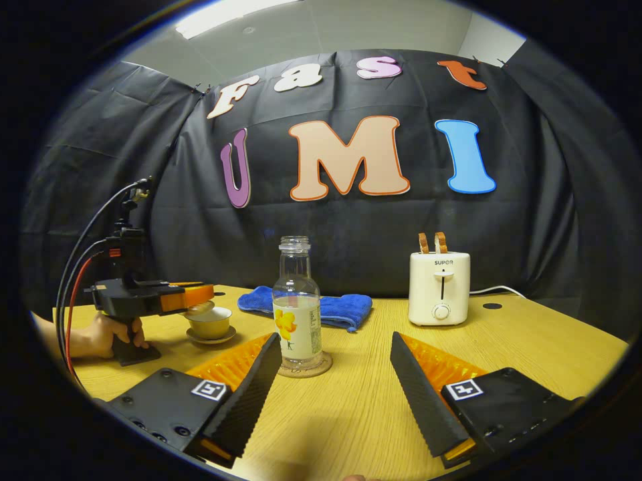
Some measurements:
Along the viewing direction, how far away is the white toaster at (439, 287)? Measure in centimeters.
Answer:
41.1 cm
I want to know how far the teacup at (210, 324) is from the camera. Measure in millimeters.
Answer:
331 mm
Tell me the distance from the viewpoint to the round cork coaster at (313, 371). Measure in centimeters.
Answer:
27.9 cm
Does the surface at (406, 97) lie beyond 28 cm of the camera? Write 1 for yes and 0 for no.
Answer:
1
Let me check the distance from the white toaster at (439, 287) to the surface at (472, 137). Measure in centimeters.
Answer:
68.0 cm
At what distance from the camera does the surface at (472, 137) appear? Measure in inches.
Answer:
22.7 in
